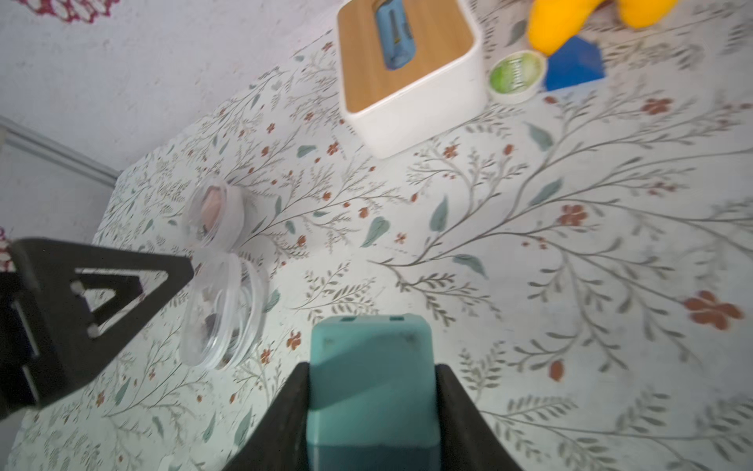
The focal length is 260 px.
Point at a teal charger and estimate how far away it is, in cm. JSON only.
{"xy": [372, 422], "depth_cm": 8.0}
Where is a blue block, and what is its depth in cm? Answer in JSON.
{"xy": [576, 66], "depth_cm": 20.5}
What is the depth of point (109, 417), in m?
0.330
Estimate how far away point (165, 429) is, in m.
0.280
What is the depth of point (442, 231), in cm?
21.9
